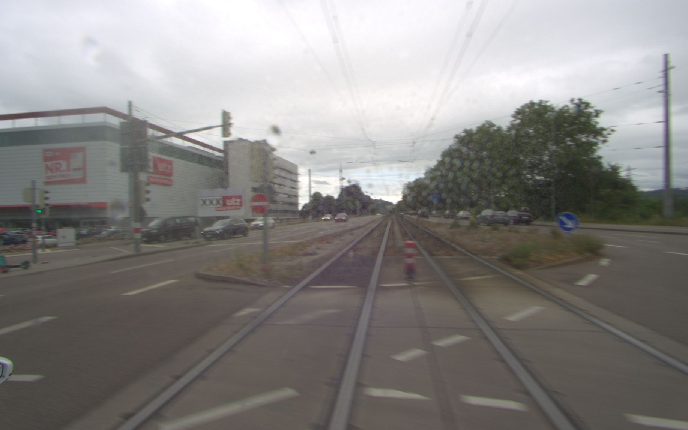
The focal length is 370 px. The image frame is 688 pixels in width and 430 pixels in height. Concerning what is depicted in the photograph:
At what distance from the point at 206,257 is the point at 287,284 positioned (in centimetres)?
723

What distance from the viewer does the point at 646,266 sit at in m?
9.13

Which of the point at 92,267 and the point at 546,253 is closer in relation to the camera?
the point at 546,253

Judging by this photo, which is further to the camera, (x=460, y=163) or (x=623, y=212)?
(x=460, y=163)

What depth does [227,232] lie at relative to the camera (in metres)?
27.0

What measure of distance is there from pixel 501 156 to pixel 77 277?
162 ft

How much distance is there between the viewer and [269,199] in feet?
34.4

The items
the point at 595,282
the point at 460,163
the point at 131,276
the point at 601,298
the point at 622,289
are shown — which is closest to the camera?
the point at 601,298

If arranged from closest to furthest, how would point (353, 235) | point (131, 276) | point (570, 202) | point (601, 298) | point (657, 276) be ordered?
point (601, 298), point (657, 276), point (131, 276), point (353, 235), point (570, 202)

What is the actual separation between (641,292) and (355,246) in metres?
11.9

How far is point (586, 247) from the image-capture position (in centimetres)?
1052

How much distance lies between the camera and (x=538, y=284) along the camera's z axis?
7.36 m

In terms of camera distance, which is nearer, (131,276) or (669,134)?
(131,276)

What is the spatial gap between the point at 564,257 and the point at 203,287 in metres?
9.18

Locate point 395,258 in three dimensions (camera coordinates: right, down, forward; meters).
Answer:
(1.64, 1.35, 11.80)

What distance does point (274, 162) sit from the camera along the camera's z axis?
35.9 ft

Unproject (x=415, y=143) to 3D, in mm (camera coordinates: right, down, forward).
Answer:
(5690, -5449, 29361)

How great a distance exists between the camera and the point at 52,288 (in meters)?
8.66

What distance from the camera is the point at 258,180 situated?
10.7m

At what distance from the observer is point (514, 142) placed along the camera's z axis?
46.7 m

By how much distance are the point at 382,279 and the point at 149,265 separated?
8.15 metres

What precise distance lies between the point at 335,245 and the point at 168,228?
1684 cm

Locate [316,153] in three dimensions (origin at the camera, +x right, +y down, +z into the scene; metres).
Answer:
(-3.13, -6.64, 41.22)
